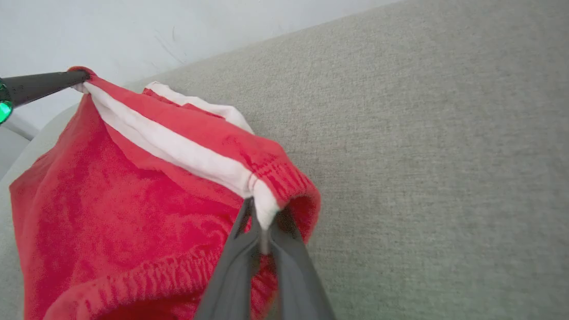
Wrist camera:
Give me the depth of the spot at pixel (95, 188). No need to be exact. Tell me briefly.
The z-distance from the camera to the spot at pixel (95, 188) is 19 cm.
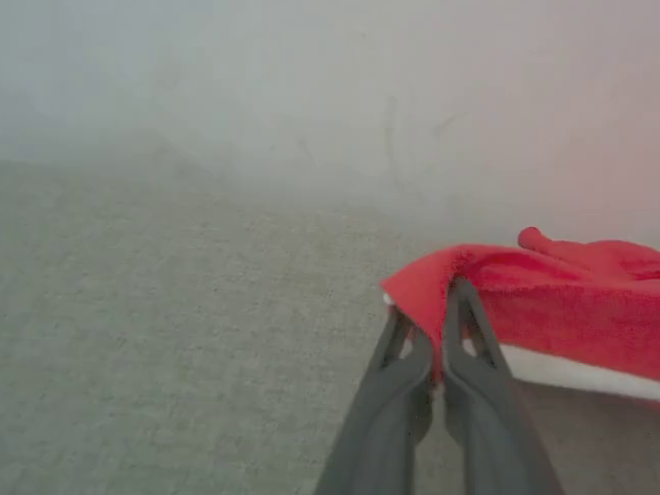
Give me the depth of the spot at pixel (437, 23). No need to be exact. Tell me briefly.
The z-distance from the camera to the spot at pixel (437, 23) is 28 cm.
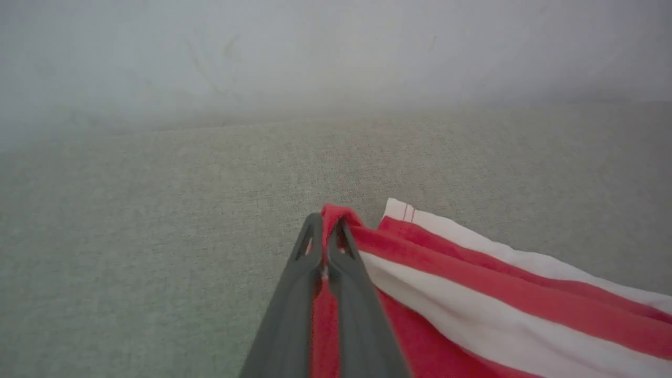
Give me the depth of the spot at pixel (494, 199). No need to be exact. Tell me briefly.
The z-distance from the camera to the spot at pixel (494, 199) is 20 cm.
